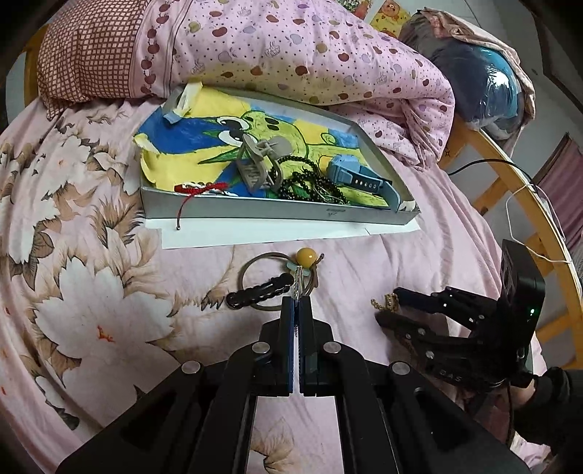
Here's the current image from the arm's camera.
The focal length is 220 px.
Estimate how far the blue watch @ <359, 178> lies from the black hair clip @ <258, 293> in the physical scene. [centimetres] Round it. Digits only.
18
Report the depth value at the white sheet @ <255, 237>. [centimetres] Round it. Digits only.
20
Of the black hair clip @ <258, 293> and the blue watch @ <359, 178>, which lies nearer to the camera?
black hair clip
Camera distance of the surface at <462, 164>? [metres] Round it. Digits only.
0.48
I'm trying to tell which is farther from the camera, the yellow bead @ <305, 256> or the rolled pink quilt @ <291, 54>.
rolled pink quilt
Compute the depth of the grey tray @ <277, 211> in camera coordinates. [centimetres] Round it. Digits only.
21
